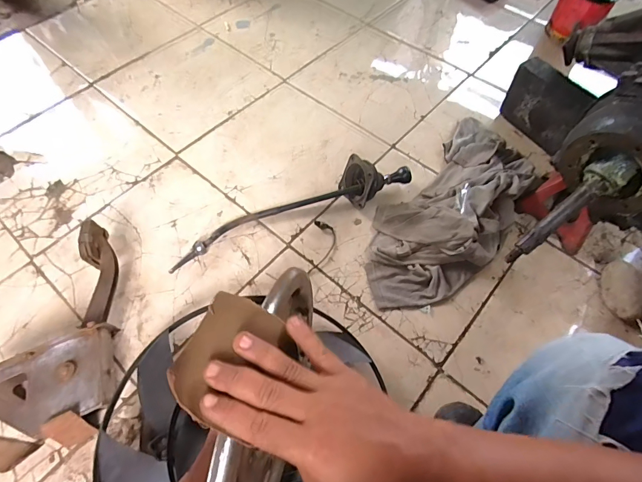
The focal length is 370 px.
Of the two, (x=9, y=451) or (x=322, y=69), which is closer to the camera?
(x=9, y=451)

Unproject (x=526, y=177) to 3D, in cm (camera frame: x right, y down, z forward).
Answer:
(46.7, -14.5, 85.1)

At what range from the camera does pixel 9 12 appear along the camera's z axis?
3.782ft

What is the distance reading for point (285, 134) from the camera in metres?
0.993

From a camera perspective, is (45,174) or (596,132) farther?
(45,174)

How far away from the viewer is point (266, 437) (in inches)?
9.98

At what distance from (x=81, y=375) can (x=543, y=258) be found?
95.5 cm

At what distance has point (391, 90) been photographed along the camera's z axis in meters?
1.072

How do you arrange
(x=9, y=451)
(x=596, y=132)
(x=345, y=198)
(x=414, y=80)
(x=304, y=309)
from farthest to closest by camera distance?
(x=414, y=80) → (x=345, y=198) → (x=9, y=451) → (x=596, y=132) → (x=304, y=309)

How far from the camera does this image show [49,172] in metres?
0.917

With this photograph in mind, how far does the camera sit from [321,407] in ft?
0.878

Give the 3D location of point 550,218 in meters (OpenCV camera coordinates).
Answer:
(0.367, -0.036, 0.598)

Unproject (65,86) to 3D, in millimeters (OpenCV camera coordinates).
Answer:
(-711, -430, 1039)

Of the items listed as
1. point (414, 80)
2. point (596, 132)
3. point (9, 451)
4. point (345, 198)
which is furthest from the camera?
point (414, 80)

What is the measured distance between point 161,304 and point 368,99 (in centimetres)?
75.7

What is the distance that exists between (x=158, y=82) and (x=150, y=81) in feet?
0.074

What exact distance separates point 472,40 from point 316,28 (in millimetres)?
497

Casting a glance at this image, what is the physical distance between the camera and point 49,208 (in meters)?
0.877

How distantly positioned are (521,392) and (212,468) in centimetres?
27.7

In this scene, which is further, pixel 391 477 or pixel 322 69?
pixel 322 69

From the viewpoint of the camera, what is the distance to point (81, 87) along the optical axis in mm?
1038

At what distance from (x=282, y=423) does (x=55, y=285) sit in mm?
749

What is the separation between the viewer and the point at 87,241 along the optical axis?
70.6 centimetres
